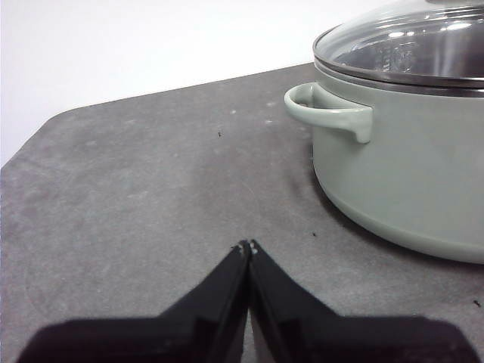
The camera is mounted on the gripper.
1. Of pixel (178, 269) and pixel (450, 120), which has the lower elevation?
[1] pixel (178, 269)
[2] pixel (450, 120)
[1] pixel (178, 269)
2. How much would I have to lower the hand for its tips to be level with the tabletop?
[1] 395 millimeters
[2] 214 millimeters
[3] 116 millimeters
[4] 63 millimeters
[3] 116 millimeters
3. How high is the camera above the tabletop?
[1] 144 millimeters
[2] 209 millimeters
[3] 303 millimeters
[2] 209 millimeters
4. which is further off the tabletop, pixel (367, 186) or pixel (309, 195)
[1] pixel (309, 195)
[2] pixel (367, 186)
[2] pixel (367, 186)
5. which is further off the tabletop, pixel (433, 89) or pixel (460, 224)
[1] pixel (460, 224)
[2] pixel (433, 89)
[2] pixel (433, 89)
